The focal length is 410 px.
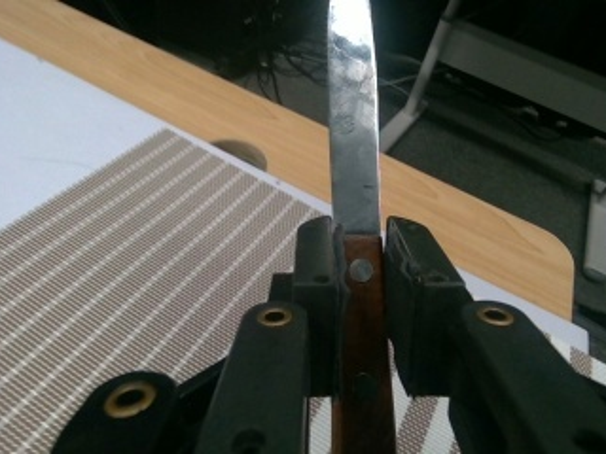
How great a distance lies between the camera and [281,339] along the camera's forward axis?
0.06 metres

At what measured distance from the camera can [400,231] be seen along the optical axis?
0.09 metres

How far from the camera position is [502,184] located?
54.52 inches

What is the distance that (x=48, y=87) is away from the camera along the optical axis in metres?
0.28

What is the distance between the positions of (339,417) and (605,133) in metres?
1.60

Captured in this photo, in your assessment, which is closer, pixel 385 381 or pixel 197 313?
pixel 385 381

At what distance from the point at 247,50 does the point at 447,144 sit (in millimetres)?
820

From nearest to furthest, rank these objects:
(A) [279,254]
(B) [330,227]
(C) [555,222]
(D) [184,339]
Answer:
(B) [330,227], (D) [184,339], (A) [279,254], (C) [555,222]

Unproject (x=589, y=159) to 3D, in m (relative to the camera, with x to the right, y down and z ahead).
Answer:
(1.156, -0.271, 1.592)

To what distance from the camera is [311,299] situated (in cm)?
7.5

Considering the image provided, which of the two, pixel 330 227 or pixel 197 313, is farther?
pixel 197 313

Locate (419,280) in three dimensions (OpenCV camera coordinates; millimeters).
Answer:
(21, 10, 73)

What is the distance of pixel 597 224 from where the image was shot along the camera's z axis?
130.3 cm

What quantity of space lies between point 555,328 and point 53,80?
35.7 centimetres

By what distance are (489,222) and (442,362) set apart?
252 millimetres

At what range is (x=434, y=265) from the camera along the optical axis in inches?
3.05

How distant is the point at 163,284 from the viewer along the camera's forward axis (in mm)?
202

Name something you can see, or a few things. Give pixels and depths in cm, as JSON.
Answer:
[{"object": "wooden-handled steel table knife", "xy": [353, 150], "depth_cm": 10.6}]
